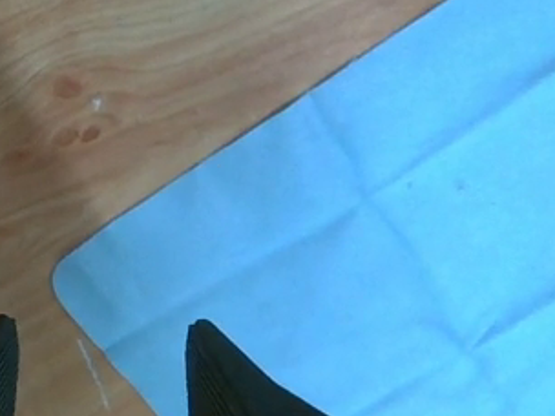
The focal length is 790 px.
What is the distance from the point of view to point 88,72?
0.161m

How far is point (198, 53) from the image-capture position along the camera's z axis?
0.545 ft

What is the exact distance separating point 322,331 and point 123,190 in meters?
0.064

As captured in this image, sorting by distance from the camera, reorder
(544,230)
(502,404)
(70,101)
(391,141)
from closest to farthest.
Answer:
(70,101), (391,141), (544,230), (502,404)

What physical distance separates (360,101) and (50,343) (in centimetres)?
9.1

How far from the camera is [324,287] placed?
0.649 feet

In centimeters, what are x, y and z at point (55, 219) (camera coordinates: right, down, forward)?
(-5.0, 0.3, 17.2)

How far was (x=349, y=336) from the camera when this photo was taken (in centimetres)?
20.6

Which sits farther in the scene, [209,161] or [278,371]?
[278,371]

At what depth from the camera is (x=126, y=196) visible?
0.174m

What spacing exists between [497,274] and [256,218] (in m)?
0.064

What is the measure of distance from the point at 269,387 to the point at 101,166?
3.17 inches

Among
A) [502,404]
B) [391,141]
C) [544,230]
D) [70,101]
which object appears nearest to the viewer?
[70,101]

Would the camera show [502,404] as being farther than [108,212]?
Yes

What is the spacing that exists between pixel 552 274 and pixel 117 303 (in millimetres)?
108

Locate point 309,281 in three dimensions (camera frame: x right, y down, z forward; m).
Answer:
(0.007, 0.018, 0.196)

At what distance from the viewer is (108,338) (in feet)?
0.615

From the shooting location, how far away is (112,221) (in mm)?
176

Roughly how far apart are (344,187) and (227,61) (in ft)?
0.135

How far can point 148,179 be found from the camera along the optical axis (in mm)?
175

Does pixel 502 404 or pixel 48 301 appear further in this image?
pixel 502 404

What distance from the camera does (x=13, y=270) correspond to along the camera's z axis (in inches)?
6.85

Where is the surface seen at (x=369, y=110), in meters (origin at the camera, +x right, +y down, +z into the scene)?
(0.019, -0.021, 0.182)
